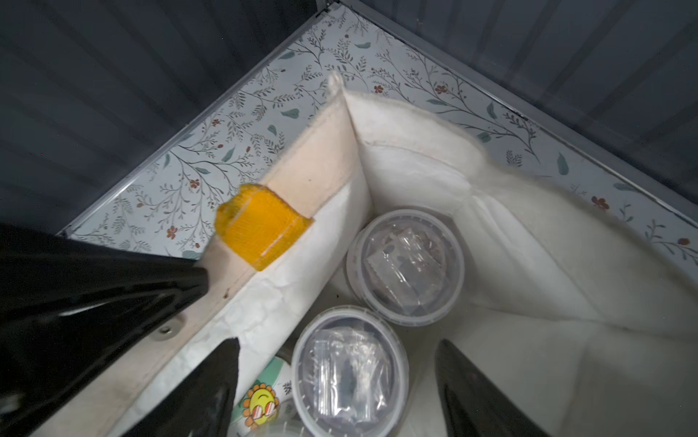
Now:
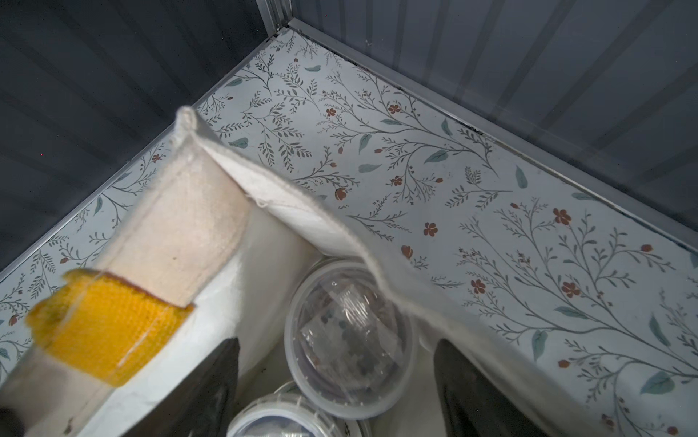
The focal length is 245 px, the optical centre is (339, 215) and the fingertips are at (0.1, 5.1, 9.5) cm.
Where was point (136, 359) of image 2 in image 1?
[273, 252]
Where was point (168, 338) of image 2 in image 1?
[295, 240]
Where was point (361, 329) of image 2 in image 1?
[415, 263]
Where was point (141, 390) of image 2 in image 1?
[271, 277]
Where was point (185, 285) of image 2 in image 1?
[312, 202]
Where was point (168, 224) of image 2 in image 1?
[312, 154]
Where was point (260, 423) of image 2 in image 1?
[335, 324]
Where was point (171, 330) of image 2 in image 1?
[298, 234]
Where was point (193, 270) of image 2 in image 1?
[319, 190]
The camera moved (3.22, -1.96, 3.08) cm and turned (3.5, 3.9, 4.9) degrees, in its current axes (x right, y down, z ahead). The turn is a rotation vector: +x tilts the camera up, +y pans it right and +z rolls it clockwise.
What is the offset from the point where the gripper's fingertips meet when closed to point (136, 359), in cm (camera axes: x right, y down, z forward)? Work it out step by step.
Same point in image 1: (273, 252)
Lens distortion: small
Corrected for the turn = (273, 252) rotated by (-3.5, -3.9, -4.9) degrees = (258, 275)
Parallax in x = 258 − 136 = 122 px
Pixels from centre = 258 − 339 = -81 px
Depth = (focal length × move right − pixels from centre × move ahead) ÷ parallax = (245 × 3.22 − (-81) × 3.08) ÷ 122 = (788.9 − (-249.48)) ÷ 122 = 1038.38 ÷ 122 = 8.5 cm
Right of the camera ≈ -7.1 cm
Down from the camera ≈ 4.7 cm
Offset = (right, down, depth) − fingertips = (-7.1, 4.7, 8.5) − (0.1, 5.1, 9.5) = (-7.2, -0.4, -1.0) cm
Is that point where the fingertips would close? no
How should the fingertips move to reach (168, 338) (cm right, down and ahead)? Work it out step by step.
Same point in image 1: (295, 240)
Lens distortion: small
Corrected for the turn = (295, 240) rotated by (-3.5, -3.9, -4.9) degrees = (280, 260)
Parallax in x = 280 − 168 = 112 px
Pixels from centre = 280 − 339 = -59 px
Depth = (focal length × move right − pixels from centre × move ahead) ÷ parallax = (245 × 3.22 − (-59) × 3.08) ÷ 112 = (788.9 − (-181.72)) ÷ 112 = 970.62 ÷ 112 = 8.7 cm
Right of the camera ≈ -6.1 cm
Down from the camera ≈ 4.1 cm
Offset = (right, down, depth) − fingertips = (-6.1, 4.1, 8.7) − (0.1, 5.1, 9.5) = (-6.2, -1.0, -0.8) cm
Is that point where the fingertips would close? no
